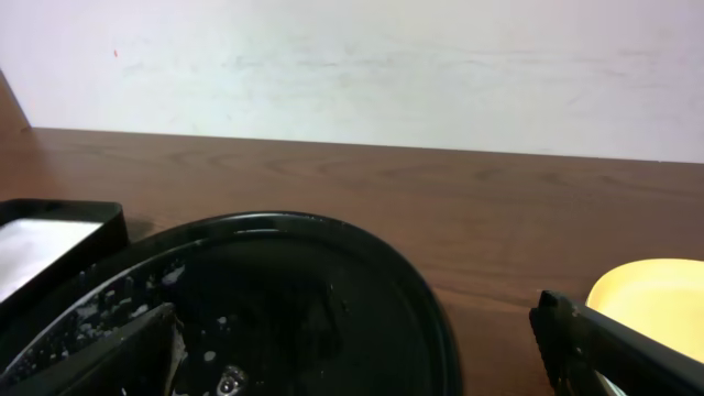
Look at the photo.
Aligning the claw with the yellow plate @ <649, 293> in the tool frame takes 237 mm right and 114 mm down.
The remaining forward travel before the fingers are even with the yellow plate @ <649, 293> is 152 mm.
